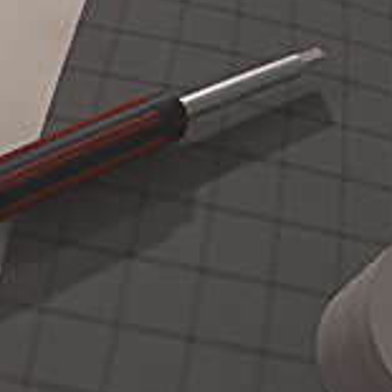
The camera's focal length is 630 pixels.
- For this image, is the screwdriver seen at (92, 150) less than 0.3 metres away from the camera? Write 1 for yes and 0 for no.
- 1
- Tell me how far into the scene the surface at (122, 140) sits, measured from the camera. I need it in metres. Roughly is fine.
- Looking through the camera, the surface at (122, 140) is about 0.18 metres away.
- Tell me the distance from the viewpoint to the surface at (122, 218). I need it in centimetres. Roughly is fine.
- The surface at (122, 218) lies at roughly 18 centimetres from the camera.
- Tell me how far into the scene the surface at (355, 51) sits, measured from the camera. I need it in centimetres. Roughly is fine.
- From the viewpoint of this photo, the surface at (355, 51) is 23 centimetres away.
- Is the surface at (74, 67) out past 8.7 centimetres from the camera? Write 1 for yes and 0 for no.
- 1
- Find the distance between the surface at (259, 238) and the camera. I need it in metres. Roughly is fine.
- In camera coordinates, the surface at (259, 238) has a depth of 0.19 metres.
